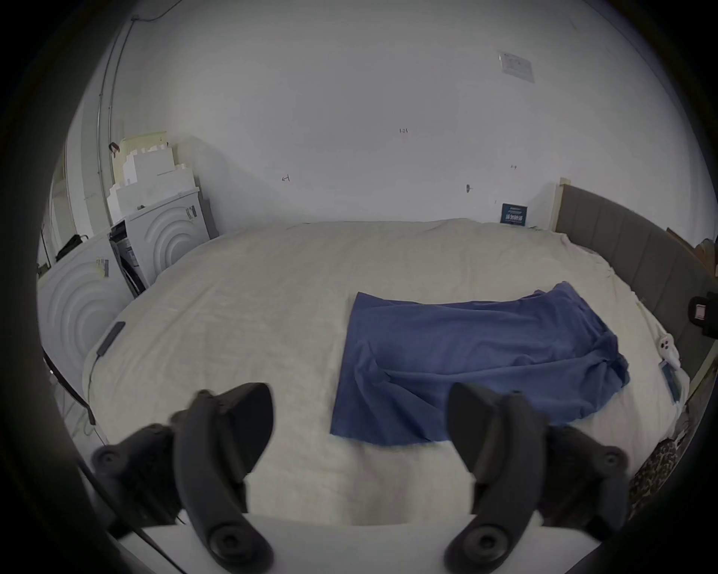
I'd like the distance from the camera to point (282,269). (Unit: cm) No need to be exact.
62 centimeters
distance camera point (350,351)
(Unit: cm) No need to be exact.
35 centimeters
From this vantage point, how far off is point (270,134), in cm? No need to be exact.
89 centimeters
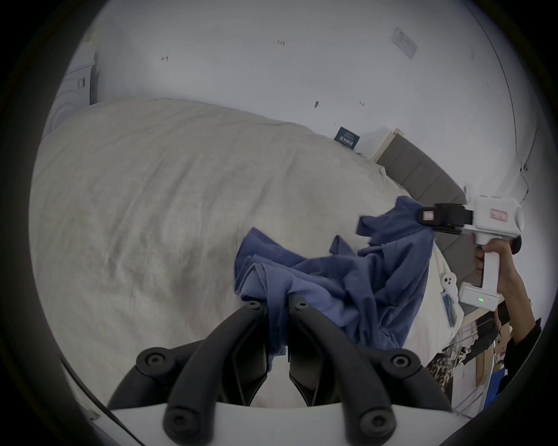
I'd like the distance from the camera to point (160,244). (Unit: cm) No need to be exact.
19 centimeters
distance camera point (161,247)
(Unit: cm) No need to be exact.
19 centimeters
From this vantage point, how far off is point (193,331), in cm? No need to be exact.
15 centimeters
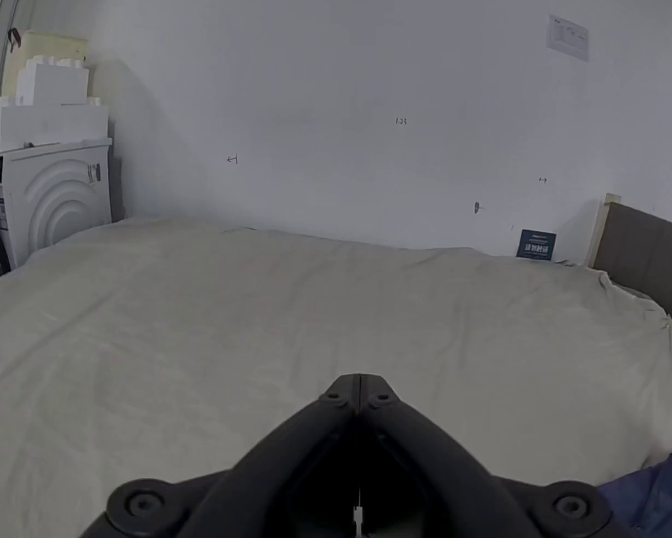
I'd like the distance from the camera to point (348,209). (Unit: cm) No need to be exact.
117 centimeters
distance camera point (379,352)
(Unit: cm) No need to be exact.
54 centimeters
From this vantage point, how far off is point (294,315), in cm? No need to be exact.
63 centimeters
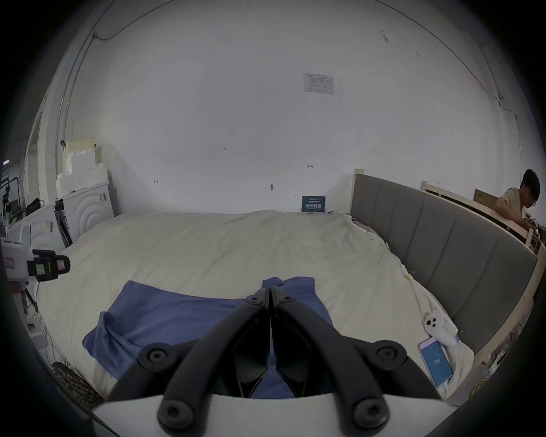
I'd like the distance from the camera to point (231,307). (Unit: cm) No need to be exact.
38 centimeters
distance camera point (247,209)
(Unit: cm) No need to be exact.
119 centimeters
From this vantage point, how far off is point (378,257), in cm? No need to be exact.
55 centimeters
